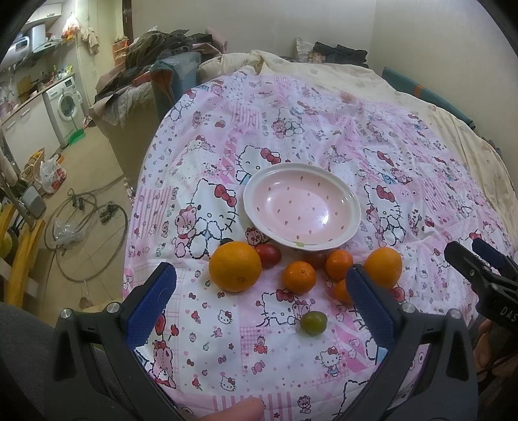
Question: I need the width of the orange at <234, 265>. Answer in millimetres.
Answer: 61

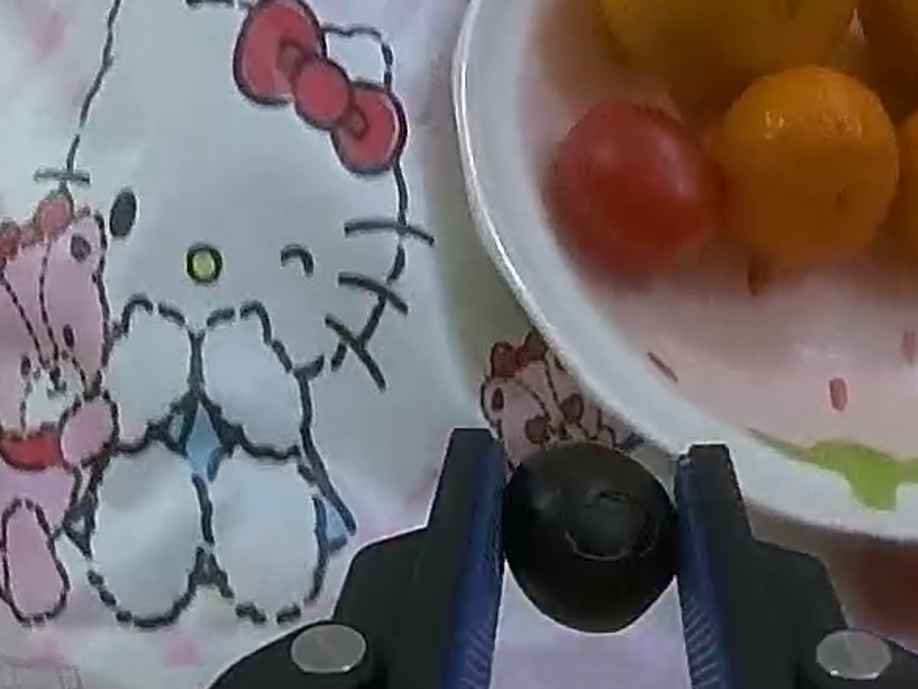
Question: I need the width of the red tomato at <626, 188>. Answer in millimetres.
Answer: 34

